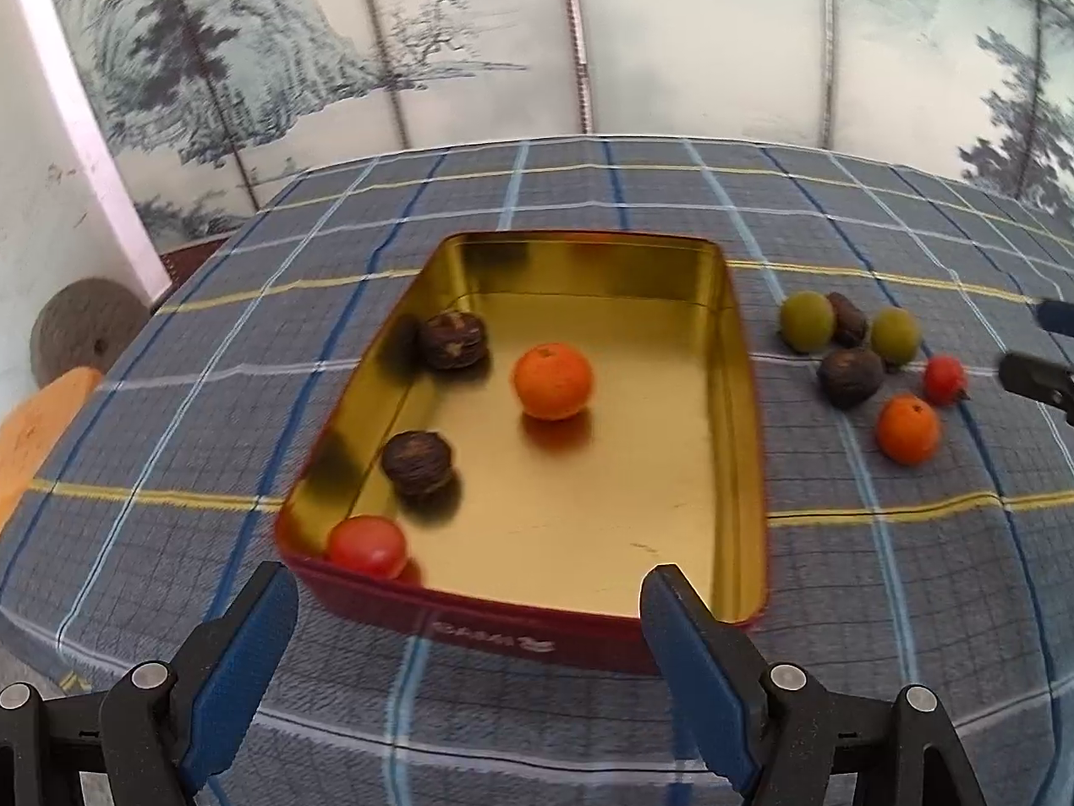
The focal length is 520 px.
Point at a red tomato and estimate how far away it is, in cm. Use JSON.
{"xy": [368, 545], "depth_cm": 19.7}
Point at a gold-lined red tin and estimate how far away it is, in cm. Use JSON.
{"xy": [748, 448], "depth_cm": 18.7}
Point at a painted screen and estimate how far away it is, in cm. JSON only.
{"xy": [550, 25], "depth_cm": 74.6}
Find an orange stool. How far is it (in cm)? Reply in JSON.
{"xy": [30, 440], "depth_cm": 64.8}
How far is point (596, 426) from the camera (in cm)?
25.6
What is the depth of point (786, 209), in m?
0.39
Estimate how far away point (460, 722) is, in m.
0.17
